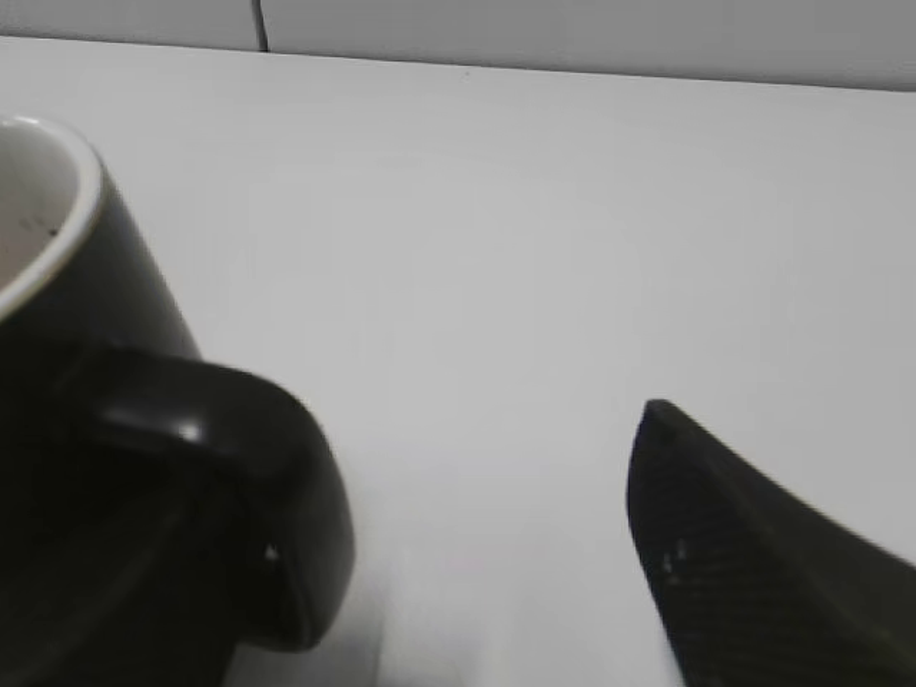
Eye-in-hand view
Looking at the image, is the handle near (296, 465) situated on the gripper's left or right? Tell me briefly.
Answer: Looks like left.
